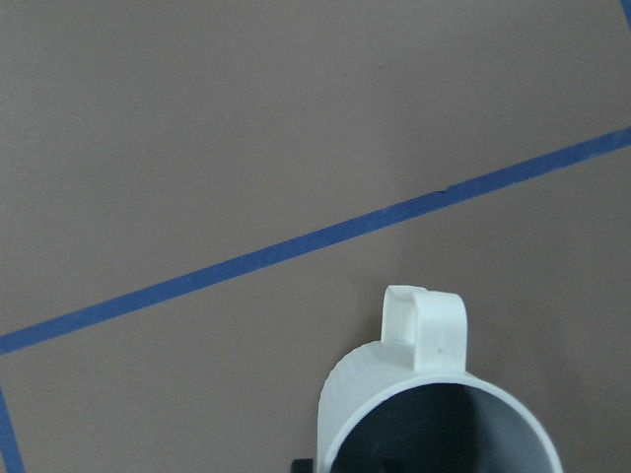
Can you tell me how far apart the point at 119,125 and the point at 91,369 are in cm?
13.4

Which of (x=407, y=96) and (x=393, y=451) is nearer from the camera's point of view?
(x=393, y=451)

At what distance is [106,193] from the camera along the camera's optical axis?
0.25 metres

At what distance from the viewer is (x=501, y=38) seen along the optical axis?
252 mm

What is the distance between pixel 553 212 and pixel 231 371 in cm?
19.4

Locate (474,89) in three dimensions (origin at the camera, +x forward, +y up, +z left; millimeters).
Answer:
(251, 82, -87)

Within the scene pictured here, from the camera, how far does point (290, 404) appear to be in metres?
0.24

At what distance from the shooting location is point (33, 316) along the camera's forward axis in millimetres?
249

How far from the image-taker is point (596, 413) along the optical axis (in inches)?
9.51

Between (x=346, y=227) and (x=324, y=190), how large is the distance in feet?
0.08

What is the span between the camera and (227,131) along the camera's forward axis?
25.2 centimetres

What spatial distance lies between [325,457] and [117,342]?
14.0cm

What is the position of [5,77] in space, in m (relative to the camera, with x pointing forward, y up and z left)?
(0.255, 0.091, 0.174)

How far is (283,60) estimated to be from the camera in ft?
0.83

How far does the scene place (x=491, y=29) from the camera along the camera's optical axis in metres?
0.25

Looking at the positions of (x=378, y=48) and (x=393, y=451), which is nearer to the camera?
(x=393, y=451)

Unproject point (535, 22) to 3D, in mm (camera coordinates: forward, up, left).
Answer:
(253, 120, -121)

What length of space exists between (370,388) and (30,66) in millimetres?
251

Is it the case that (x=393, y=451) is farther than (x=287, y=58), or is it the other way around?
(x=287, y=58)

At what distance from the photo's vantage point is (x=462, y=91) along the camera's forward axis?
0.25m

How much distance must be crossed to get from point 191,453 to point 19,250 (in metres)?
0.14
